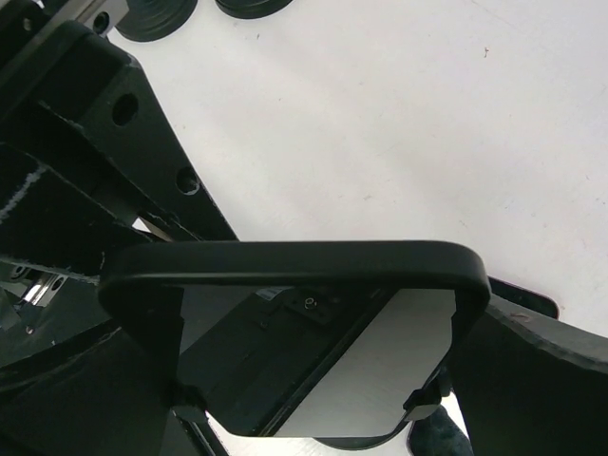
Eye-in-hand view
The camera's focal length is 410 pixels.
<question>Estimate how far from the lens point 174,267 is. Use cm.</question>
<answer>8.5</answer>
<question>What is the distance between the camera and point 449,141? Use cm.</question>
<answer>37.0</answer>
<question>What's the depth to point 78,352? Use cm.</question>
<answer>8.1</answer>
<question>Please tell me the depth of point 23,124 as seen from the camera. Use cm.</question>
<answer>9.2</answer>
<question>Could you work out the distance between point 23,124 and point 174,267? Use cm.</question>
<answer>4.8</answer>
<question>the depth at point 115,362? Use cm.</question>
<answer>8.3</answer>
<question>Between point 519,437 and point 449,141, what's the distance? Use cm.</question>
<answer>31.6</answer>
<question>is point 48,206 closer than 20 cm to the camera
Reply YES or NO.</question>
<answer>YES</answer>
